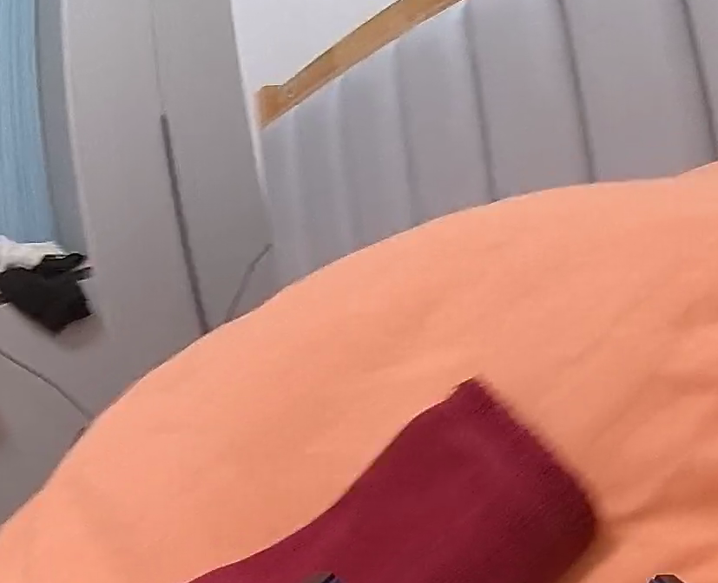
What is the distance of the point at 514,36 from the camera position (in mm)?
780

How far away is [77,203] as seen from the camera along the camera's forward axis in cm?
163.8

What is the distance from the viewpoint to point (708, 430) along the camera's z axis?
0.431 ft

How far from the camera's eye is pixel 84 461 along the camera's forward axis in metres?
0.295

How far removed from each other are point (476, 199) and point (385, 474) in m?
0.731

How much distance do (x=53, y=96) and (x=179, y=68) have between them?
1.327ft

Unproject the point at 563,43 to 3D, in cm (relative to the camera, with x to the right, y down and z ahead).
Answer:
(22.9, -31.3, 72.1)

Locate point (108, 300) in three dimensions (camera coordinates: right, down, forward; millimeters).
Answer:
(-664, -3, 1613)

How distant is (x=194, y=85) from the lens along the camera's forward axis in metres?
1.841

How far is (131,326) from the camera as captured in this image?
1635mm

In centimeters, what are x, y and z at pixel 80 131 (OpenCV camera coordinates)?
(-78.3, -47.0, 163.8)

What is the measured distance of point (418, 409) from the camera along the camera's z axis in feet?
0.636

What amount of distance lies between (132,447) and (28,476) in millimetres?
1401

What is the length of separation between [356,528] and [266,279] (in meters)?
1.713

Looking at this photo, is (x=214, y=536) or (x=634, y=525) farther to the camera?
(x=214, y=536)

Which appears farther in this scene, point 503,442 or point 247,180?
point 247,180

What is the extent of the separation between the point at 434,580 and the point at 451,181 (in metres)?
0.808

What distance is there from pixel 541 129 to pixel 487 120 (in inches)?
3.62

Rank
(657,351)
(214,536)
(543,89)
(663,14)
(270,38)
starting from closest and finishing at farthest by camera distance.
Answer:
(657,351) < (214,536) < (663,14) < (543,89) < (270,38)

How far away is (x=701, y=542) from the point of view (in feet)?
0.387

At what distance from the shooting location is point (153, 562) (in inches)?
8.27

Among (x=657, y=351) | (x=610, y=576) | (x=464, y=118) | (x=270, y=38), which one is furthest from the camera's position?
(x=270, y=38)

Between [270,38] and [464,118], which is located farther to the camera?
[270,38]
